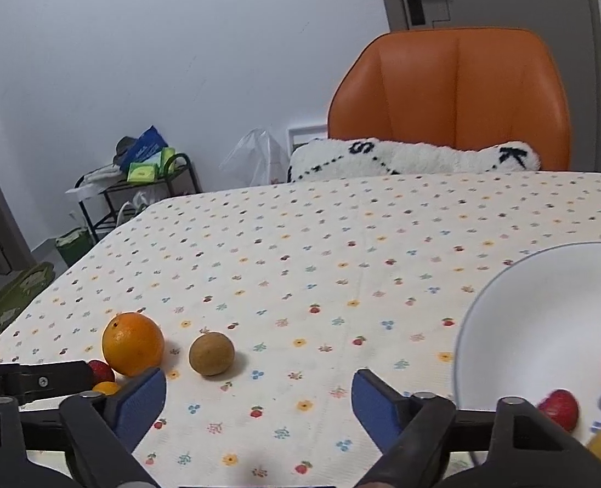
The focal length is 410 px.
Q: Is the point at (164, 465) nearer to the camera than the point at (223, 66), or the other way round?
A: the point at (164, 465)
Q: What is the depth value of the point at (114, 263)?
A: 0.399 m
Q: What depth would a depth sensor at the camera report for the point at (263, 309)?
A: 0.281 m
Q: Taking depth into account, what's the distance between the point at (114, 263) and the point at (196, 379)?
A: 0.224 m
Q: Less than 0.14 m between the lens and the point at (260, 279)? Return a boolean.
A: false
Q: Depth estimate for the point at (196, 379), please.
A: 0.230 m
Q: What distance separates the point at (177, 75) from the camera?
A: 1.687 m
